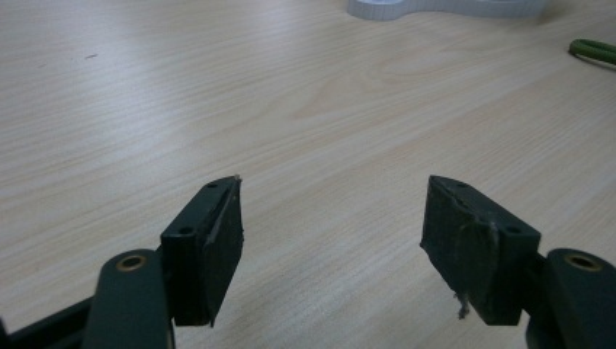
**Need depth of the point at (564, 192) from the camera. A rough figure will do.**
160 millimeters.

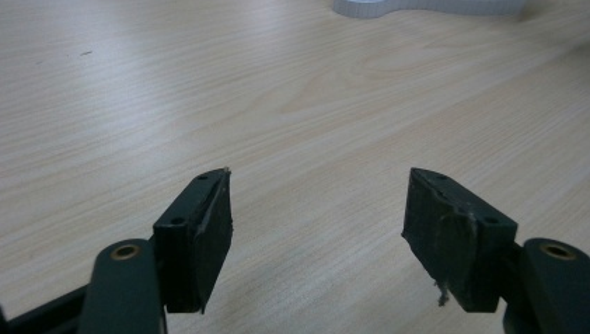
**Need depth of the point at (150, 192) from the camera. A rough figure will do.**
147 millimeters.

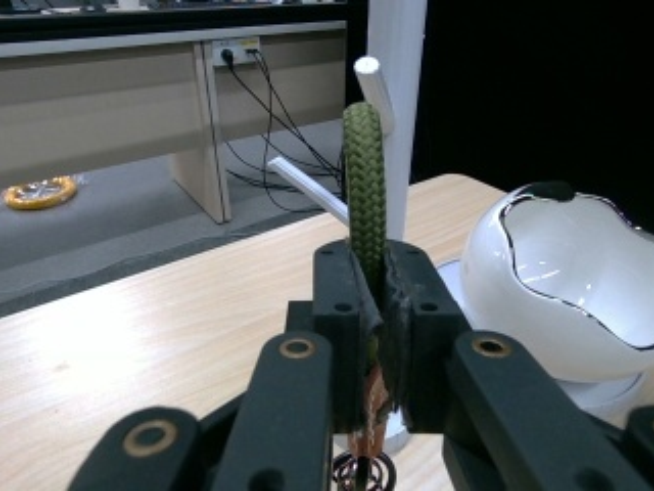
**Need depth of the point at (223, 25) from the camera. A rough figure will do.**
1339 millimeters.

